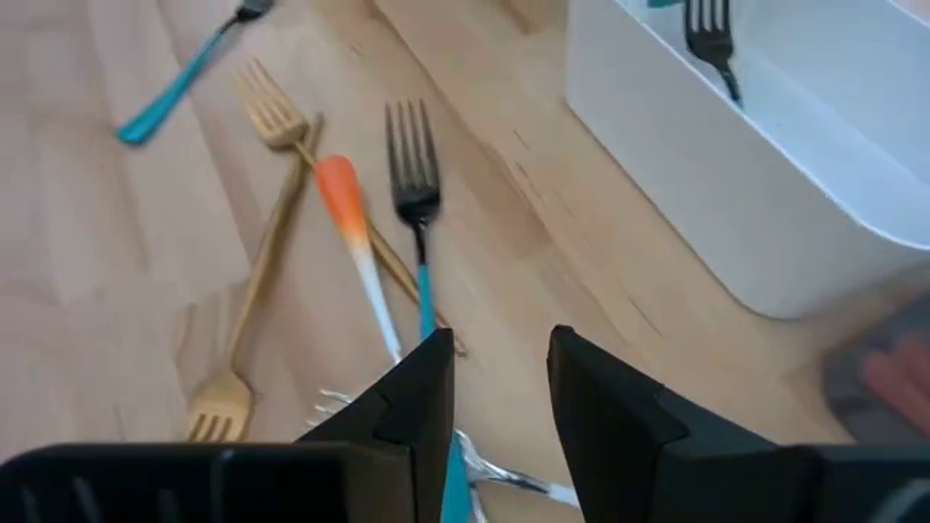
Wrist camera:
which direction should the robot hand go, and how much, to face the blue handle at pixel x=140, y=128 straight on
Give it in centimeters. Answer in a sentence.
That's 20.4 cm to the left and 3.3 cm up.
how far ahead along the gripper direction is the blue handle at pixel x=140, y=128
Give it in centimeters. Tell me briefly.
Around 19.5 cm forward.
